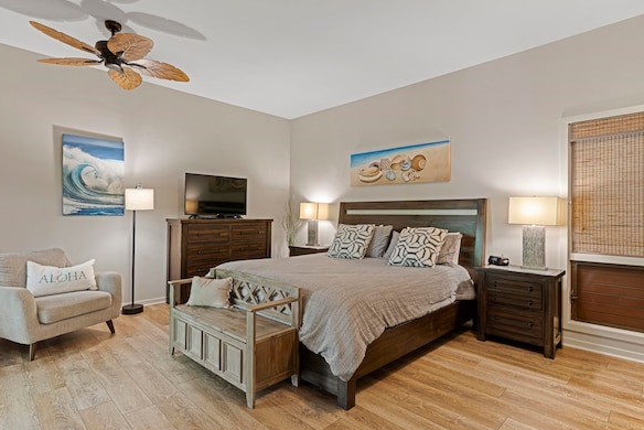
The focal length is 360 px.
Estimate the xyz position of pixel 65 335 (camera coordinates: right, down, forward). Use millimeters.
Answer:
(-2570, 1211, 3619)

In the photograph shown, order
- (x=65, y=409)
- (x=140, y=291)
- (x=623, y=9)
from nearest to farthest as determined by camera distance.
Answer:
(x=65, y=409) → (x=623, y=9) → (x=140, y=291)

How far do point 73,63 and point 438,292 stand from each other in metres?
3.71

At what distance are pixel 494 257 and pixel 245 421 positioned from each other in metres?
2.82

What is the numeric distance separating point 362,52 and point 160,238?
3487 millimetres

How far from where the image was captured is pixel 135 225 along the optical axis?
4536 mm

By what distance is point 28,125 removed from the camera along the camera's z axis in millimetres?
3861

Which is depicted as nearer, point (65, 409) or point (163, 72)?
point (65, 409)

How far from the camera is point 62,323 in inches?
125

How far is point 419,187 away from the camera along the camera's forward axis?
4578 millimetres

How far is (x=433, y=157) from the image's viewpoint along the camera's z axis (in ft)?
14.5

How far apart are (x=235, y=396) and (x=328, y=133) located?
166 inches

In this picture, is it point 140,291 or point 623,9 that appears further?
point 140,291

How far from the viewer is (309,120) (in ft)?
19.9

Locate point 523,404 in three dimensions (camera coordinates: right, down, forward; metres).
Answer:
(1.33, 1.25, 2.33)

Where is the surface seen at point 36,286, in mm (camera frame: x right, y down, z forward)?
(-2598, 649, 3297)

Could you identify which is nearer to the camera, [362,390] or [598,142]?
[362,390]

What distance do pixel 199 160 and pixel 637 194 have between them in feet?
16.6

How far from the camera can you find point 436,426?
2.09 m

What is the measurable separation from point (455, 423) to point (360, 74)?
370 cm

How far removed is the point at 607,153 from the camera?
3.19 m

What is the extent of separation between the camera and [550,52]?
138 inches

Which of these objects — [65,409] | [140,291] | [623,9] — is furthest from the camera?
[140,291]
